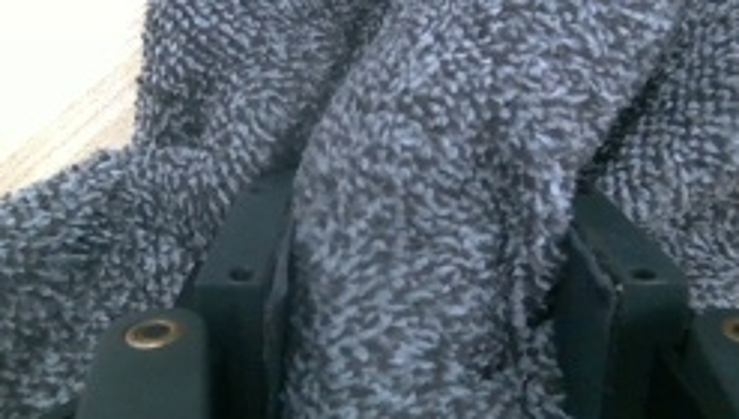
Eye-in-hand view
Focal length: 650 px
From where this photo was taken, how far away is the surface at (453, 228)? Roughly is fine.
approximately 8 cm
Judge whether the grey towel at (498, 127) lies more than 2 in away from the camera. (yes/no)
yes
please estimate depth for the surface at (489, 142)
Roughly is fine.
approximately 8 cm
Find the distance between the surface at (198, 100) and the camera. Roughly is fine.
approximately 11 cm
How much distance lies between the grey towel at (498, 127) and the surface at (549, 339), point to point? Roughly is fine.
approximately 3 cm
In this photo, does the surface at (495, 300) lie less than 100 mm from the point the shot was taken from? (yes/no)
yes
